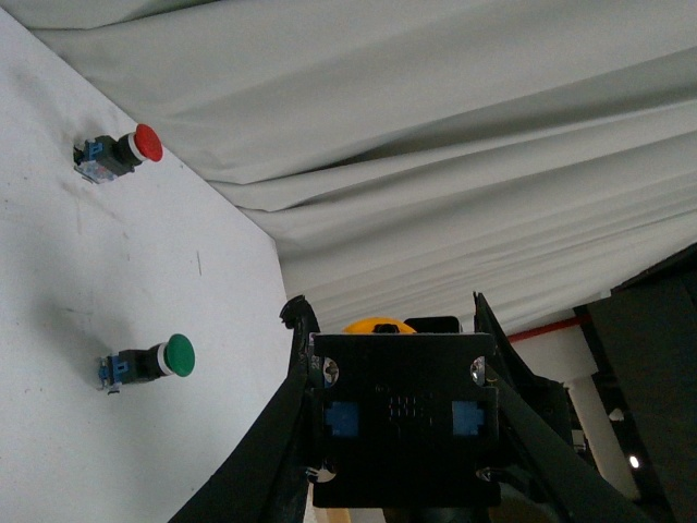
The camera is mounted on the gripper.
The depth at the spot at pixel (24,303) is 32cm.
In this image, the depth of the red button at (117,154) is roughly 42cm.
In the real scene, the red button at (117,154) and the spot at pixel (76,129) are separated by 6cm, point to point.
Depth-wise, of the spot at pixel (439,116) and the spot at pixel (76,129), the nearer is the spot at pixel (76,129).
Of the spot at pixel (281,272) and the spot at pixel (25,486), the shallower in depth is the spot at pixel (25,486).
